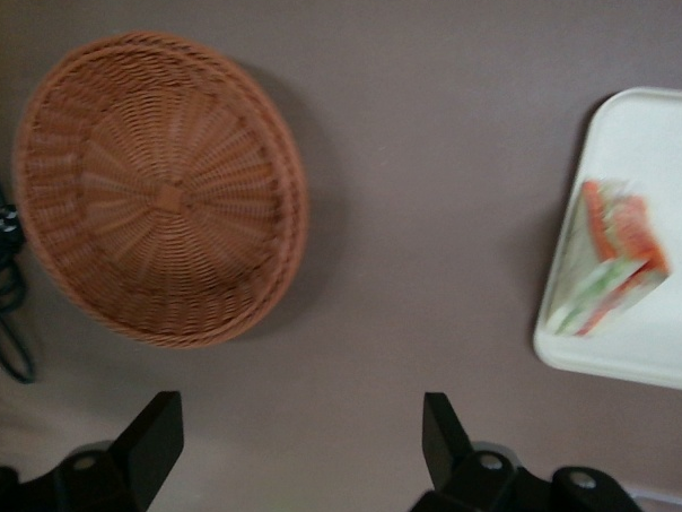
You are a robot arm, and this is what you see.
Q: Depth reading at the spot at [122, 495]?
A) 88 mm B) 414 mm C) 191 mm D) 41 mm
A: A) 88 mm
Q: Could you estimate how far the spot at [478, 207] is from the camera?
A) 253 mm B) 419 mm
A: B) 419 mm
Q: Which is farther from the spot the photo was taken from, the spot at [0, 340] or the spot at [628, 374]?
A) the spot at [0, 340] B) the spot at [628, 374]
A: A) the spot at [0, 340]
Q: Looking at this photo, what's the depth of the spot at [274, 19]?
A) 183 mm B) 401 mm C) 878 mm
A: B) 401 mm
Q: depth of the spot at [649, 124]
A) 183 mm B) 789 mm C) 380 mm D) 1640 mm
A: C) 380 mm
